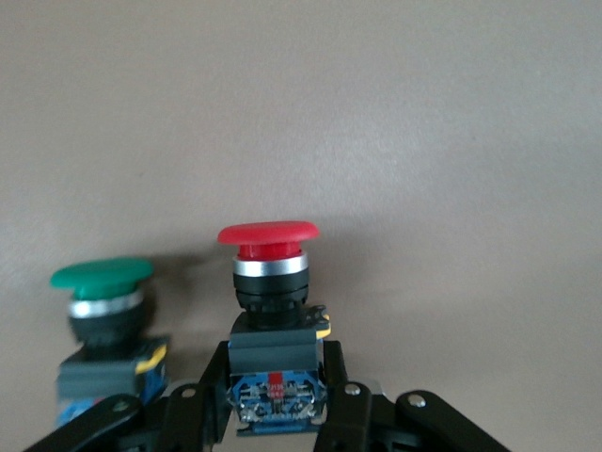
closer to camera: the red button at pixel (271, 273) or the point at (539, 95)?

the red button at pixel (271, 273)

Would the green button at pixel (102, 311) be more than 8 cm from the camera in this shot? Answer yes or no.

yes

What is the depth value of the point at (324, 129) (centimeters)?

around 17 cm

